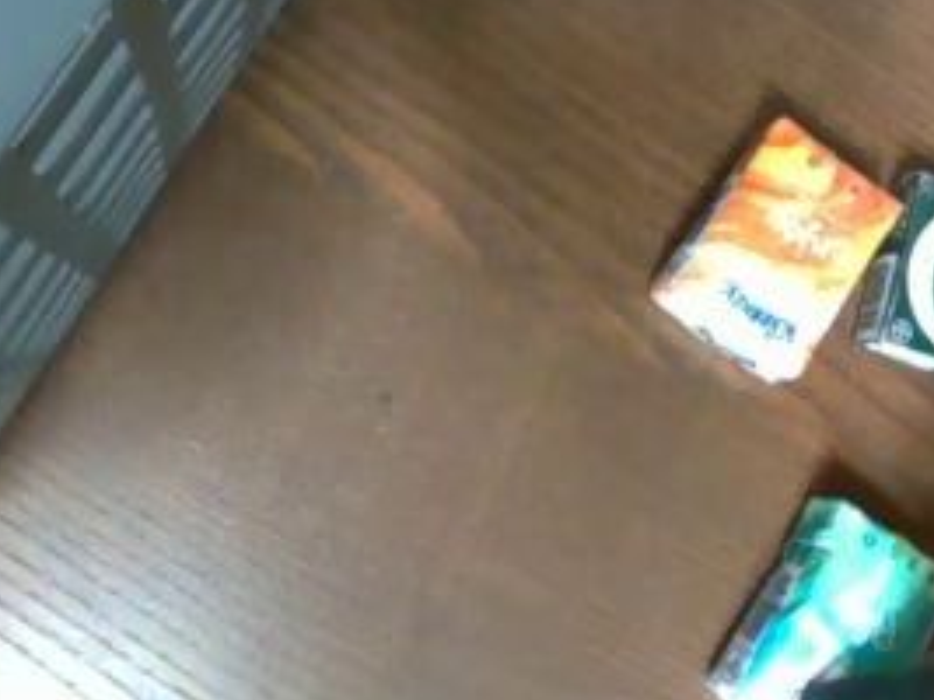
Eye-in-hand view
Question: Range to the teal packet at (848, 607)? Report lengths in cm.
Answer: Approximately 36.0 cm

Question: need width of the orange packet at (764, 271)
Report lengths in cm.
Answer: Approximately 5.3 cm

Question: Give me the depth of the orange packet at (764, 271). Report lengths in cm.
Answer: Approximately 36.9 cm

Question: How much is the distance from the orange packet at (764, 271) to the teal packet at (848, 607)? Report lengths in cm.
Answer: Approximately 11.0 cm

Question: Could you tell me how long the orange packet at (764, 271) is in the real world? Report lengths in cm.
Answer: Approximately 7.6 cm

